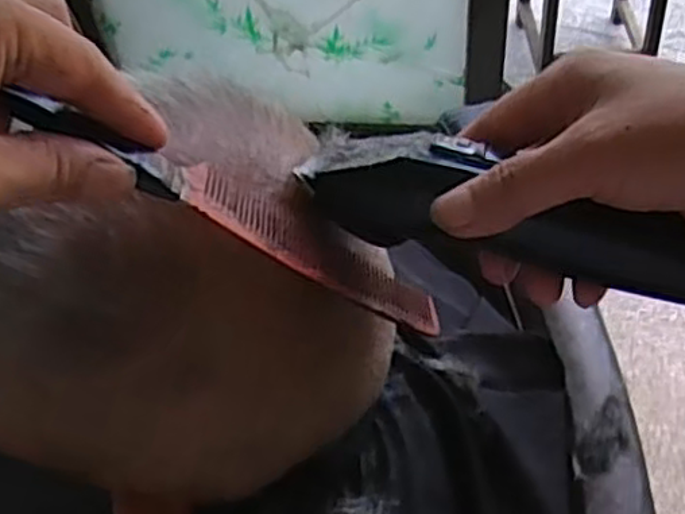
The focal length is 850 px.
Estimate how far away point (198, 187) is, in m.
0.280
